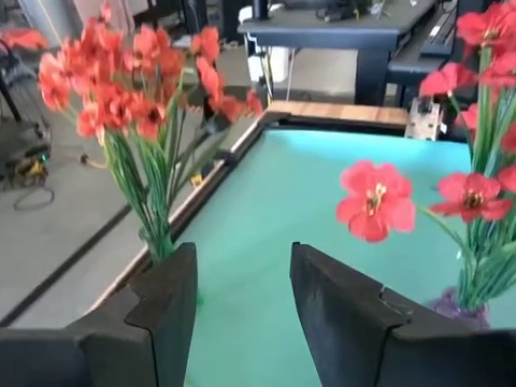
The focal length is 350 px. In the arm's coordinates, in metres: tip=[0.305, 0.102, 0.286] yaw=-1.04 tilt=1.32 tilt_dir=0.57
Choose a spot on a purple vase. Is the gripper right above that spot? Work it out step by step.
Purple vase: at (448, 302)
Where the gripper would land: below the picture
Offset right in the picture ≈ 0.149 m
Offset up in the picture ≈ 0.094 m
Picture right, in the arm's axes = (cos(yaw), sin(yaw)) = (cos(-1.04), sin(-1.04)) = (0.506, -0.862)
Picture up, in the arm's axes = (-sin(yaw), cos(yaw)) = (0.862, 0.506)
Move = offset right × picture right + offset up × picture up = 0.149 × (0.506, -0.862) + 0.094 × (0.862, 0.506) = (0.156, -0.081) m
New position = tip + move = (0.305, 0.102) + (0.156, -0.081) = (0.461, 0.021) m
Distance to move = √(0.156² + (-0.081)²) = 0.176 m
Lined up (within 0.02 m)? 0.176 ≥ 0.02, so no
